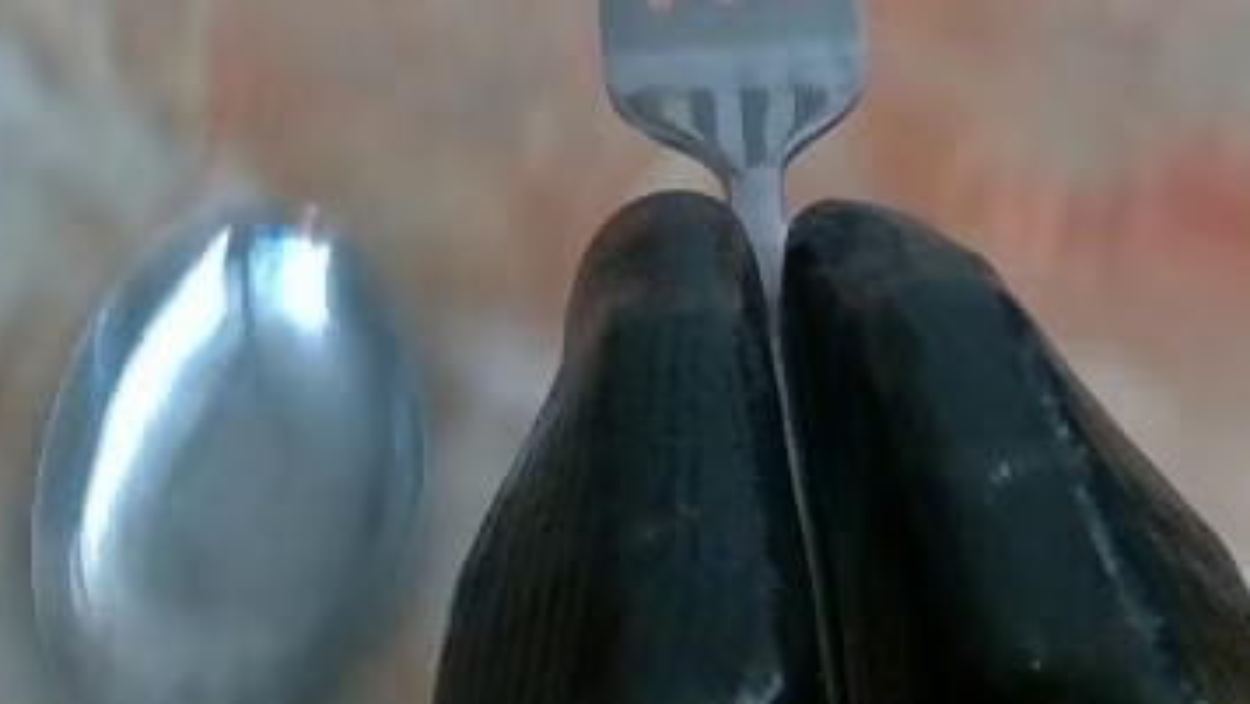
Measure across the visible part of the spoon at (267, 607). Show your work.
True size ≈ 3.9 cm
Endpoints: (36, 607), (393, 607)
Size in the image = 393 − 36 = 357 px
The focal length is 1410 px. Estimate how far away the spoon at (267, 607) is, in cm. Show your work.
Distance = focal length × true size / size in the image = 1410 × 3.9 / 357 = 15.4 cm
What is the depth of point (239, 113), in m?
0.21
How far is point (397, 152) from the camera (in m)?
0.20
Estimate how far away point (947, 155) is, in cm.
20.9
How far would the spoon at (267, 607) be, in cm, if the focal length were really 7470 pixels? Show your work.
Distance = focal length × true size / size in the image = 7470 × 3.9 / 357 = 81.6 cm
